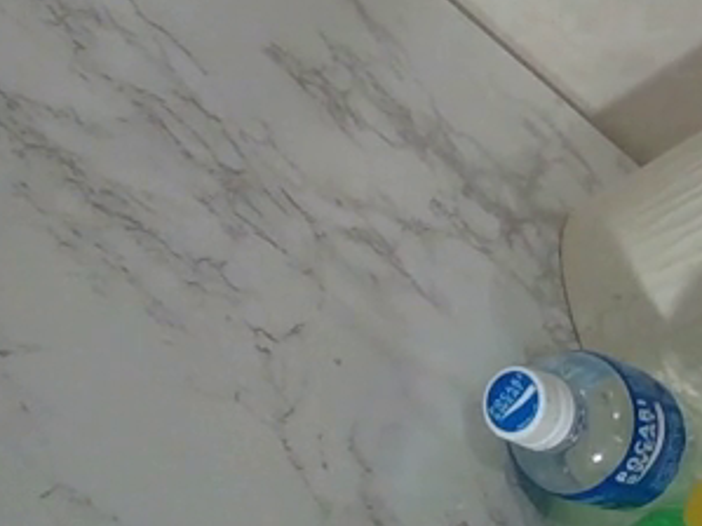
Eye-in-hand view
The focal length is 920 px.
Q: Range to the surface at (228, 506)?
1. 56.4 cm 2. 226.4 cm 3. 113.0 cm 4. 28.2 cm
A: 4
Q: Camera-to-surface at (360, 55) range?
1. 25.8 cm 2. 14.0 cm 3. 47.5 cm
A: 3
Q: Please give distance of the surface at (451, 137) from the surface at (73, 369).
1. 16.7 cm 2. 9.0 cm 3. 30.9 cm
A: 3
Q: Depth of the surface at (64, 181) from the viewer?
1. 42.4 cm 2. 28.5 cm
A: 2
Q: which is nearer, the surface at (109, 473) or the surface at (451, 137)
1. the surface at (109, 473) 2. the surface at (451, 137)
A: 1
